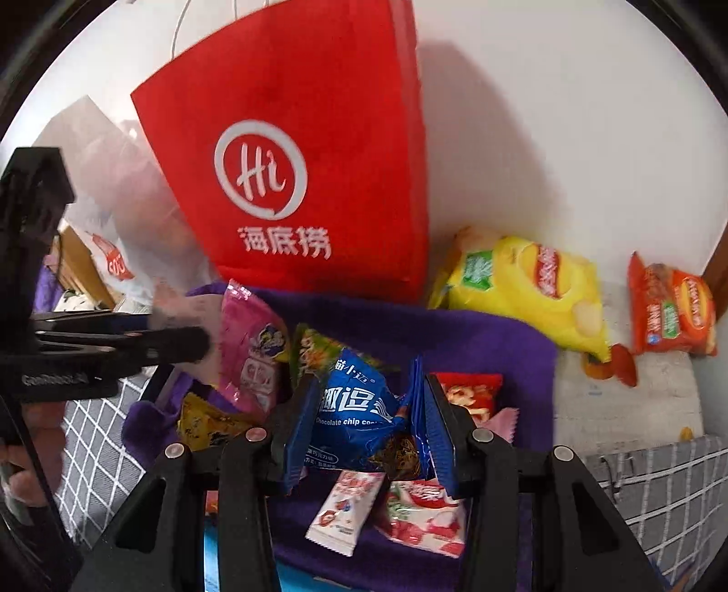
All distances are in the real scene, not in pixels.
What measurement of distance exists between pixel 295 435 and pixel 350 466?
3.5cm

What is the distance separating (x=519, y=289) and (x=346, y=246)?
0.499 feet

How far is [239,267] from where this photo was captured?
0.27 meters

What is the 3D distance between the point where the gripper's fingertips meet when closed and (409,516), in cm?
9.4

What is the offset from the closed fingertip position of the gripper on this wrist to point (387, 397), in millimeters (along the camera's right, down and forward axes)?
(6, -2, -22)

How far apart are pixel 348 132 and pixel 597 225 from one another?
0.928 ft

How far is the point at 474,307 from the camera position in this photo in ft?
0.73

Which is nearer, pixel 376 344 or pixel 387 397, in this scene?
pixel 387 397

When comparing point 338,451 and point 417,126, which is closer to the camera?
point 338,451

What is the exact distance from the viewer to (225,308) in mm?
214

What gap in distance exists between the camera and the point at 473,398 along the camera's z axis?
179 mm

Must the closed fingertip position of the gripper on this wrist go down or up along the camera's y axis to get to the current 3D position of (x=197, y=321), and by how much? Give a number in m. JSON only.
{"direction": "up", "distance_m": 0.030}

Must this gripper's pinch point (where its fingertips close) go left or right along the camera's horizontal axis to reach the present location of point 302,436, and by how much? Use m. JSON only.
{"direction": "left", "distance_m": 0.023}

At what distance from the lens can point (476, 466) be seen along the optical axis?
0.06 metres

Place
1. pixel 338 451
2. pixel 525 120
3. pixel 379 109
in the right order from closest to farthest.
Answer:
pixel 338 451, pixel 379 109, pixel 525 120

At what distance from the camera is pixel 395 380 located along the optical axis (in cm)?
21.8

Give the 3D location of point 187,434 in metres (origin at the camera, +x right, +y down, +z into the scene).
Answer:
(-0.128, 0.088, 0.153)

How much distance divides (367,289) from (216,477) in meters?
0.19

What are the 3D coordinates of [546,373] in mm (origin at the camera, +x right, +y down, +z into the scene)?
(129, 47, 172)

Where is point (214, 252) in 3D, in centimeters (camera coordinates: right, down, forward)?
(-16.4, -6.0, 26.4)

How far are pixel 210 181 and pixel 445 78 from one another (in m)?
0.22

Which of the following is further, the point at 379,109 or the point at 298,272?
the point at 298,272

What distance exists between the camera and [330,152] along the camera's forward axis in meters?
0.15

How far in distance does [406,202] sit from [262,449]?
15.2 centimetres

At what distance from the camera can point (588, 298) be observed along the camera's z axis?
210 millimetres

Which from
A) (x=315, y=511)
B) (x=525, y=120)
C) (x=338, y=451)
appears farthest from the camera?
(x=525, y=120)

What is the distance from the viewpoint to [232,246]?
0.25m
